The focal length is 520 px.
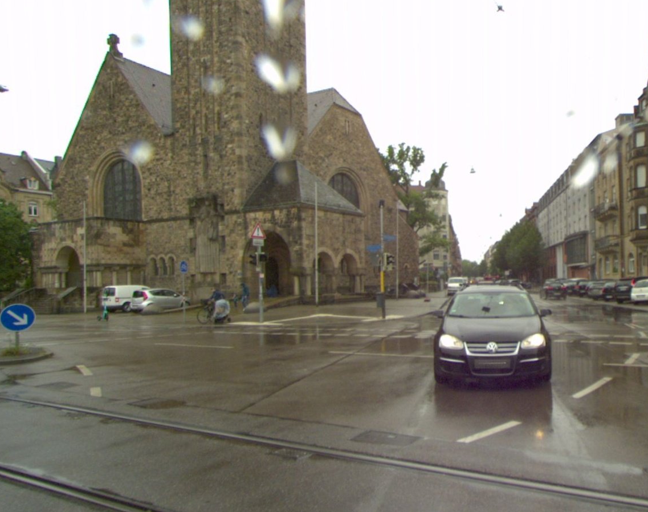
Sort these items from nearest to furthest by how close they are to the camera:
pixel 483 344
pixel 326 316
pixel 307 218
pixel 483 344, pixel 326 316, pixel 307 218

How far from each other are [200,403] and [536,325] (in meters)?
5.13

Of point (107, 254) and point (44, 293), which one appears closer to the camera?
point (107, 254)

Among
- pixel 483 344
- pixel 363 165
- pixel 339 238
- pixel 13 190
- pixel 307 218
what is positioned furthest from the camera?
pixel 13 190

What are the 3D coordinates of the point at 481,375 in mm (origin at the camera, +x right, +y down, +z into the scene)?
(2119, 1610, 6633)

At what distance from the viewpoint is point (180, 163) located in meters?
44.0

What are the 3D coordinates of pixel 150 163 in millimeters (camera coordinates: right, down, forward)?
(-12587, -7128, 47094)

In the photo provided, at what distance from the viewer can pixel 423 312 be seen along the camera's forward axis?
1101 inches

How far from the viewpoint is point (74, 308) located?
42.3m

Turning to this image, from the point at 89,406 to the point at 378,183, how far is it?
48905 mm

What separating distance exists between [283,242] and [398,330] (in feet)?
79.0

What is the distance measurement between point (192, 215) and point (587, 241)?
154 feet

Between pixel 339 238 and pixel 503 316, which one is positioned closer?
pixel 503 316

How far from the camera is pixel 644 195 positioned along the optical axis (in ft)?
128

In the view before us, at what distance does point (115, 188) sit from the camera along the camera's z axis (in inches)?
1988

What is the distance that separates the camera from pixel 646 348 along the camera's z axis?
431 inches

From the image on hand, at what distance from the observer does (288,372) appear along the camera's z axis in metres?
10.3

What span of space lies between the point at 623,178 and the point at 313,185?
30521 millimetres

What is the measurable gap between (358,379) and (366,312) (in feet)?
66.9

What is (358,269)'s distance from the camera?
40.6m

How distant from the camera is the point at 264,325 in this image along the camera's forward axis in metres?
24.6

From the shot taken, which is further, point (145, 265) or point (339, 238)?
point (145, 265)

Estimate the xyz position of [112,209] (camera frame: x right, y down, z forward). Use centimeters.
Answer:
(-1631, -367, 5044)
